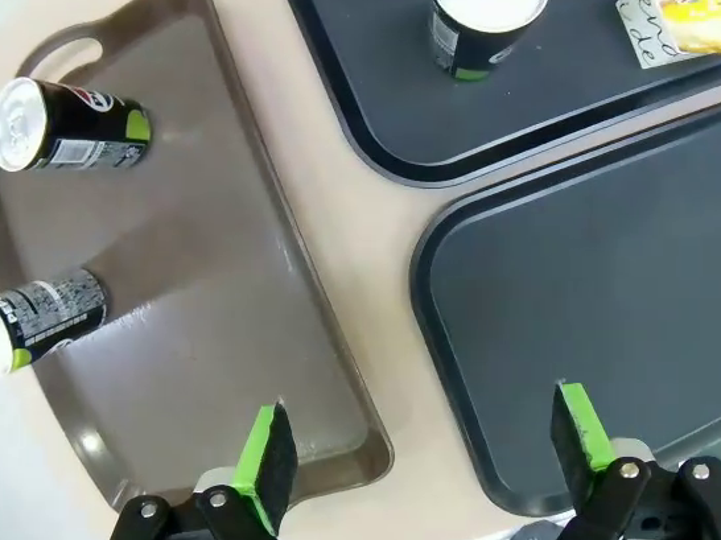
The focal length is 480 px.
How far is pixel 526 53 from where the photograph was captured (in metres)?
0.276

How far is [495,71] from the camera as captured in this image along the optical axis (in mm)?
282

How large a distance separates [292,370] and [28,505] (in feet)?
1.441

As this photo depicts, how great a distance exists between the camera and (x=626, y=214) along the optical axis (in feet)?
0.946

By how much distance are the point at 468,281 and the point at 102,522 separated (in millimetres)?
456

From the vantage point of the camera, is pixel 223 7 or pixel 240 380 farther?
pixel 240 380

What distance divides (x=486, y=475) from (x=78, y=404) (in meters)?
0.359

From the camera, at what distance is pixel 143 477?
387 millimetres

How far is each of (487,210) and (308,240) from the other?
12.1 cm

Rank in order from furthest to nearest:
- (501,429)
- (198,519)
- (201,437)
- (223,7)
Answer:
(201,437)
(501,429)
(223,7)
(198,519)

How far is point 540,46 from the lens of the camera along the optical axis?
0.274m

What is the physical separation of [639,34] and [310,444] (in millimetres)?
378

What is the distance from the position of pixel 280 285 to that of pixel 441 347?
0.119m

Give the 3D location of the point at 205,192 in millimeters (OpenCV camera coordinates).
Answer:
(-109, -54, 321)

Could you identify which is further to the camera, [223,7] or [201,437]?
[201,437]

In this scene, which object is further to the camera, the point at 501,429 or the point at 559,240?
the point at 501,429

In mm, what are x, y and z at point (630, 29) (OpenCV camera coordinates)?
(180, -162, 257)

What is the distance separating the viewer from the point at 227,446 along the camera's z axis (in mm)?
364

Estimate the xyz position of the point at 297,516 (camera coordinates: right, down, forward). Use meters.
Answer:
(-0.056, 0.213, 0.374)

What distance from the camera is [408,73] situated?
28.9cm

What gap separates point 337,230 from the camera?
12.49 inches

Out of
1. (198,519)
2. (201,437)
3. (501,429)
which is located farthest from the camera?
(201,437)

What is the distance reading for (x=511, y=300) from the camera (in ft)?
1.020
